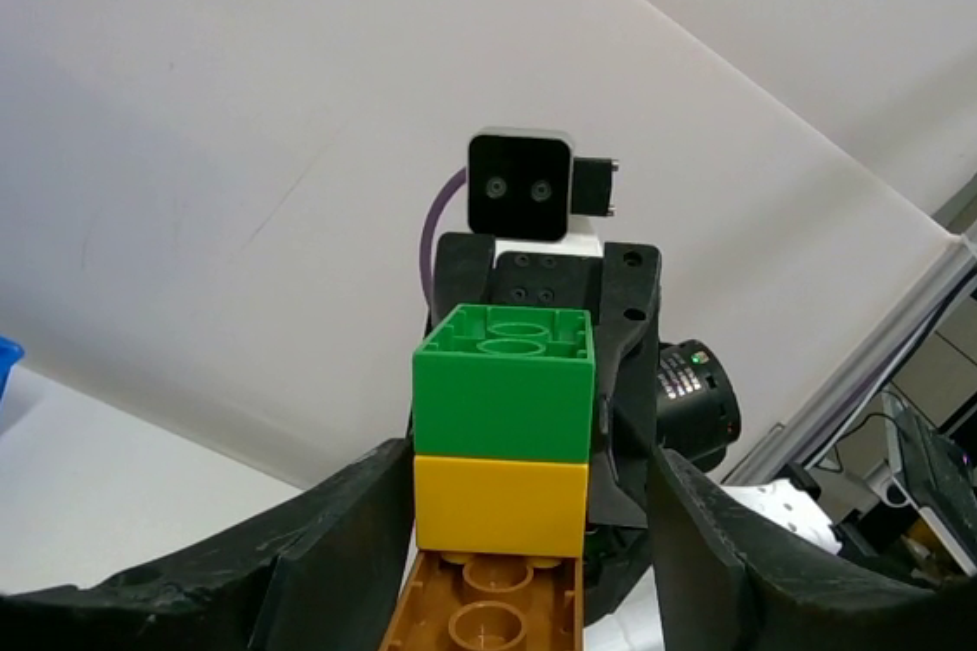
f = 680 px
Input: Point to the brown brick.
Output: (482, 644)
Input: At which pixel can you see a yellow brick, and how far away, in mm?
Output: (504, 504), 126 millimeters
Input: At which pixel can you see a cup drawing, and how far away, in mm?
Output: can't see any cup drawing
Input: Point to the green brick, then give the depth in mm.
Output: (504, 364), 119 millimeters
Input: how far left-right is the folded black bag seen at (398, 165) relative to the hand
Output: folded black bag not found
